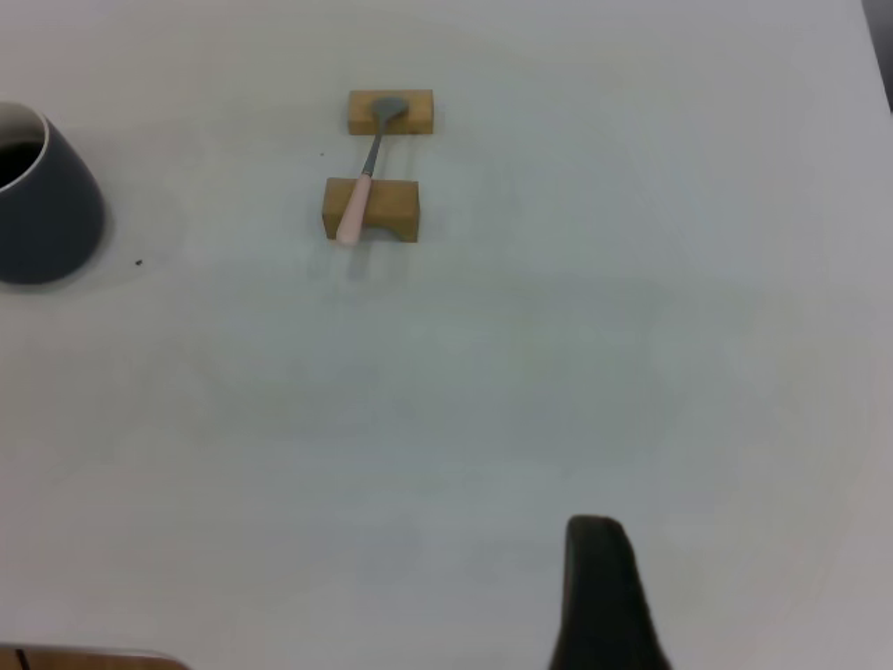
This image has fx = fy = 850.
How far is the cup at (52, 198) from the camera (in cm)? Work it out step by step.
Physical size ≈ 9.8 cm
Edge pixels: (52, 124), (52, 281)
Size in pixels = 281 - 124 = 157 px
Distance from the camera = focal length * physical size / size in pixels = 850 * 9.8 / 157 = 53.1 cm
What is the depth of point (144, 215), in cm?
57.2
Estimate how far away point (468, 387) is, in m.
0.51
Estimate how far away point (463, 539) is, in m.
0.47
